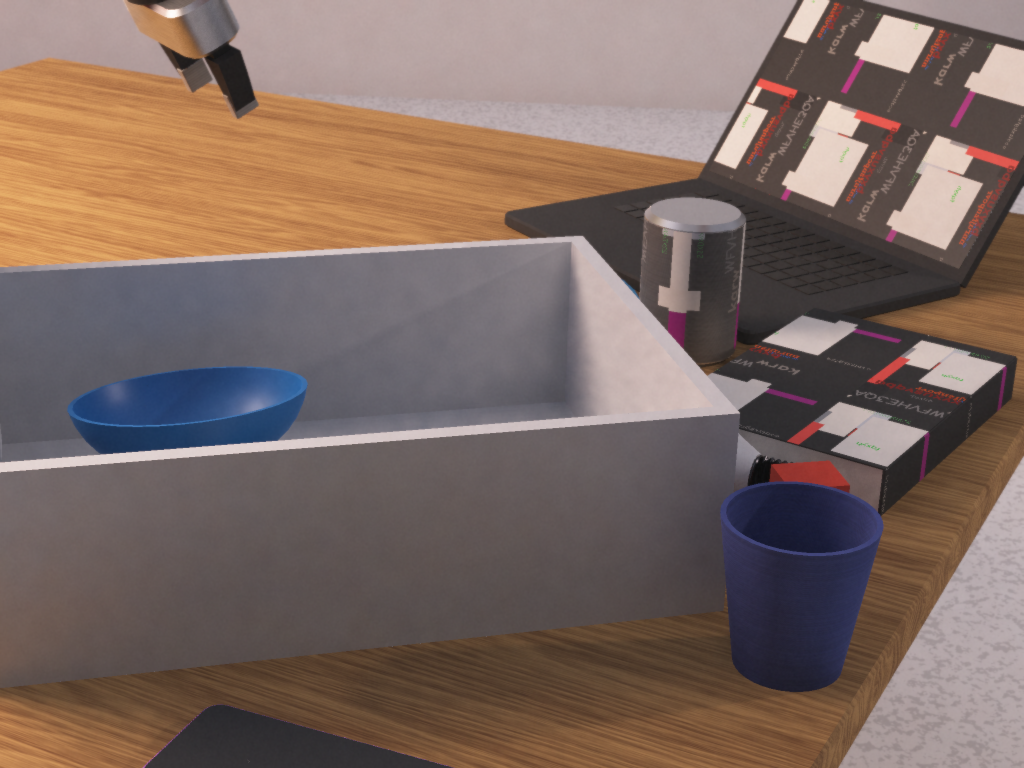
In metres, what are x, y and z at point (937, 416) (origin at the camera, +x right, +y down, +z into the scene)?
(0.277, 0.021, 1.164)

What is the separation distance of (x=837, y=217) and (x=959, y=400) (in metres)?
0.427

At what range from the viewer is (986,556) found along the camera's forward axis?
7.788ft

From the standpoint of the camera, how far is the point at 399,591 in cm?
93.5

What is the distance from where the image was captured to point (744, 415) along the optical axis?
115.7cm

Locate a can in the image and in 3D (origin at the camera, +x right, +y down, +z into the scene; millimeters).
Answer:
(694, 274), at (131, -79, 1282)

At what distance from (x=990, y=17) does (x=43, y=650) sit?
3917 millimetres

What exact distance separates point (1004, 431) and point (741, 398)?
0.629 ft

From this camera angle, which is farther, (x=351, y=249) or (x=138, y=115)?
(x=138, y=115)

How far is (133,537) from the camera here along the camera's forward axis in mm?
886

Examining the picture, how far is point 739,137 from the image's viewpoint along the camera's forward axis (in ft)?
5.604

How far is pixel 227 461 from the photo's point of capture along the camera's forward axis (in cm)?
88.2

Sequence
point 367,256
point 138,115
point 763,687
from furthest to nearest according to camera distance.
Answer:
point 138,115 → point 367,256 → point 763,687

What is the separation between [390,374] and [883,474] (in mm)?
335

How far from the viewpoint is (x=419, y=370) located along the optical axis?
1.208m

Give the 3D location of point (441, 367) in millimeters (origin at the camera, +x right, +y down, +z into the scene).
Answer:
(-48, -11, 1211)

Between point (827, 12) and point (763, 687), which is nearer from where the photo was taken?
point (763, 687)

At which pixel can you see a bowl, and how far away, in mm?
(189,405), 1114 mm

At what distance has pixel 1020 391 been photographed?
129.0cm
